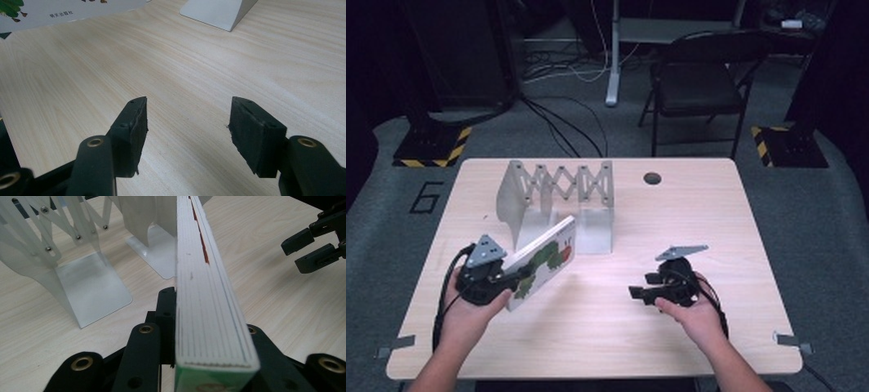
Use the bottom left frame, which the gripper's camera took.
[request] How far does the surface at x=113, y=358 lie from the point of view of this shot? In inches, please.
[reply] 2.8
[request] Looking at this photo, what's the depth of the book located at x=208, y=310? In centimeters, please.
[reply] 6.3
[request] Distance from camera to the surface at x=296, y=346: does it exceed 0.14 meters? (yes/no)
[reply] Yes.
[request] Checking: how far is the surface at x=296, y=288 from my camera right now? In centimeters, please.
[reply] 29.8
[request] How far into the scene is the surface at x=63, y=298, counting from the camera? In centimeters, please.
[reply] 25.0
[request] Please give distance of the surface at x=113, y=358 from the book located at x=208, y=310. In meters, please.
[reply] 0.043
